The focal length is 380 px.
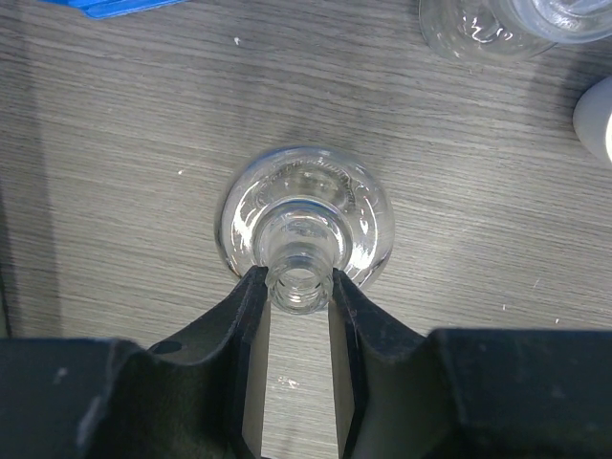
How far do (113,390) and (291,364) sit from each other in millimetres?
233

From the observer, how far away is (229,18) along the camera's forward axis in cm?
17.2

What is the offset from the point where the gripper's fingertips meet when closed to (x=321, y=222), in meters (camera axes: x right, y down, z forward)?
(0.009, -0.022, 0.001)

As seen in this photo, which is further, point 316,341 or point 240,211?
point 316,341

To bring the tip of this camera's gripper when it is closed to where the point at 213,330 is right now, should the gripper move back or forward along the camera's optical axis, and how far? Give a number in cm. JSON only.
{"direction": "back", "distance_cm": 6.4}

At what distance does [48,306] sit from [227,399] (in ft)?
0.793

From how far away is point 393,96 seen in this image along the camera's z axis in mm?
181

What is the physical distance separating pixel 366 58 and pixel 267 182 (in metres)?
0.078

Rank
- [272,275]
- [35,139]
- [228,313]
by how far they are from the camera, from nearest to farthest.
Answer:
[228,313], [272,275], [35,139]

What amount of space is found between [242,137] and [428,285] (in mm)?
135

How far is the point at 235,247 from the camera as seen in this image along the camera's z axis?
0.520 ft

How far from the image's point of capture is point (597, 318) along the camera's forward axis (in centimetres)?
22.4

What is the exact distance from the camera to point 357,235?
6.25 inches

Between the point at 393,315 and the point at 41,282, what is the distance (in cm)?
22.4

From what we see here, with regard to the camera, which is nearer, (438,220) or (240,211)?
(240,211)

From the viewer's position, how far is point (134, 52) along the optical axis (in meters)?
0.180

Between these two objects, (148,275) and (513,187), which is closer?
(513,187)

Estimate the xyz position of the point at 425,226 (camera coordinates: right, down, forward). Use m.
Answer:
(0.065, -0.003, 0.207)

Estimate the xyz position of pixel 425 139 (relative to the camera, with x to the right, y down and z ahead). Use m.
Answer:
(0.059, -0.046, 0.188)

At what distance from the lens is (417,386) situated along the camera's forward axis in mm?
43

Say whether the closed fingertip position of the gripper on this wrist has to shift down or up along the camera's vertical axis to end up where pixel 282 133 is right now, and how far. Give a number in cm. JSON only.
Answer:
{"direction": "up", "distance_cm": 6.8}

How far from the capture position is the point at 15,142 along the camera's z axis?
201 millimetres

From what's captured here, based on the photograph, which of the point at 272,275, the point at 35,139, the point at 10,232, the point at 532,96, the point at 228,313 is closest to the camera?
the point at 228,313

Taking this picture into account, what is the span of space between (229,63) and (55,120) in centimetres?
9.9

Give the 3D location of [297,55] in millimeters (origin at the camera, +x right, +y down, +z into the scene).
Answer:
(-4, -83, 176)

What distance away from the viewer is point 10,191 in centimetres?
21.3

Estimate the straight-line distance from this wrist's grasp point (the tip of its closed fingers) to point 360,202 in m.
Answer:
0.041
